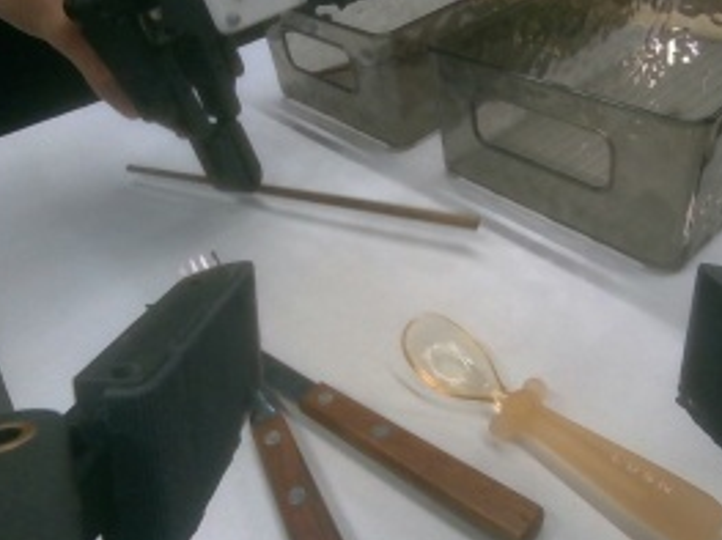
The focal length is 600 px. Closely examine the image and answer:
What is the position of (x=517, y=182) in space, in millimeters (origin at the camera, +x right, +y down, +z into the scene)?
(81, -46, 302)

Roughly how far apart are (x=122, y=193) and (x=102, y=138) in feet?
0.314

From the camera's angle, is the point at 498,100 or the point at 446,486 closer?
the point at 446,486

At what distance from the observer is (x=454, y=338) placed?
0.830 feet

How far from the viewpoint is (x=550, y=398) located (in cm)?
22.2

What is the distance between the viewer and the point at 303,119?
1.444 feet

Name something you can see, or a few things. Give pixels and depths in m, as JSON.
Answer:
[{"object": "amber plastic spoon", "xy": [550, 442], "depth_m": 0.201}]

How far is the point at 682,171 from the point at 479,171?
12.2 cm

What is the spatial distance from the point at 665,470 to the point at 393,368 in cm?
10.9

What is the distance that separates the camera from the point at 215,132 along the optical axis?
13.03 inches

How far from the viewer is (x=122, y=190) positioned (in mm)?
405

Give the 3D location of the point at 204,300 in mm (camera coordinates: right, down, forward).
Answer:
(-21, 4, 83)

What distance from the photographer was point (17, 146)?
48.6cm

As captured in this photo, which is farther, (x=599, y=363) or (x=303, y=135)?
(x=303, y=135)

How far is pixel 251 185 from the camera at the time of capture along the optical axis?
356mm

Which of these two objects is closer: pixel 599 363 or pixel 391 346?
pixel 599 363

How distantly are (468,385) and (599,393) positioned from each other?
50 mm

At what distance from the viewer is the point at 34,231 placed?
38.6cm
